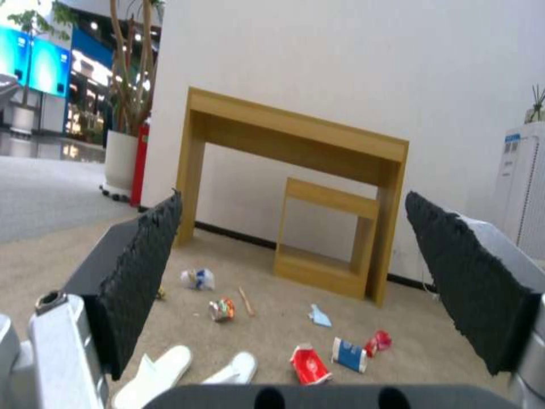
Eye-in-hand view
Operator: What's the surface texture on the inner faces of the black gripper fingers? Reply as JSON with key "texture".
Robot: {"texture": "rough and bumpy"}
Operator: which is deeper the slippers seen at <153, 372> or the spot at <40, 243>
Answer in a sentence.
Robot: For the slippers seen at <153, 372> versus the spot at <40, 243>, the deeper object is the spot at <40, 243>.
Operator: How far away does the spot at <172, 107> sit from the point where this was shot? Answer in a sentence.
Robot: Seen from the camera, the spot at <172, 107> lies at a depth of 2.21 m.
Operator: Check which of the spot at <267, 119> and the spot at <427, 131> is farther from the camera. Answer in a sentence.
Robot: Between the spot at <267, 119> and the spot at <427, 131>, the greater distance from the camera belongs to the spot at <427, 131>.
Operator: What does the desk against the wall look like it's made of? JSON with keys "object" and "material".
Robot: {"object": "desk", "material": "wood or wood-look board"}
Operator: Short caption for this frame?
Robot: Litter and white slippers on floor by desk
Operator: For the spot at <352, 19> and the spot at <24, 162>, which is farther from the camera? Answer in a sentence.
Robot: Between the spot at <24, 162> and the spot at <352, 19>, the one that lies farther from the camera is the spot at <24, 162>.
